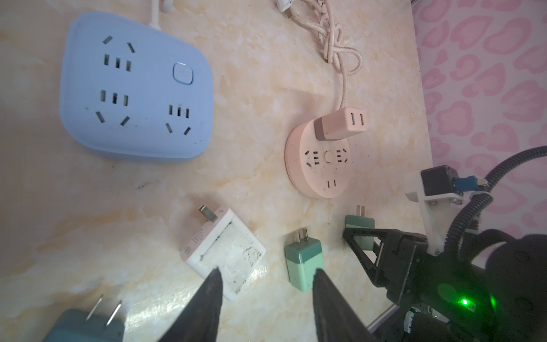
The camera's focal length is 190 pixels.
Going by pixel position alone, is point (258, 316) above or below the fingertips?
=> Point (258, 316) appears below the fingertips in the picture.
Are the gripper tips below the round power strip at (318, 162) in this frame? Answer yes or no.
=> Yes.
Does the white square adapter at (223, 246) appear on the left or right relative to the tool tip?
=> I'd say left.
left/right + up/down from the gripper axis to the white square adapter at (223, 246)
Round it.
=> Go 4 centimeters to the left and 4 centimeters down.
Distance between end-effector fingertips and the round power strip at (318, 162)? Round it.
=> It measures 17 centimeters.
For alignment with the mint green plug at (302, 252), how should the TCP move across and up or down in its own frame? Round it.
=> Aligning the claw with the mint green plug at (302, 252) in the tool frame takes 4 centimeters to the right and 9 centimeters down.
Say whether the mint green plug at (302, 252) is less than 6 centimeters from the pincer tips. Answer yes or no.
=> no
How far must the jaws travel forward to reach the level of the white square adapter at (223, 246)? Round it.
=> About 6 centimeters.
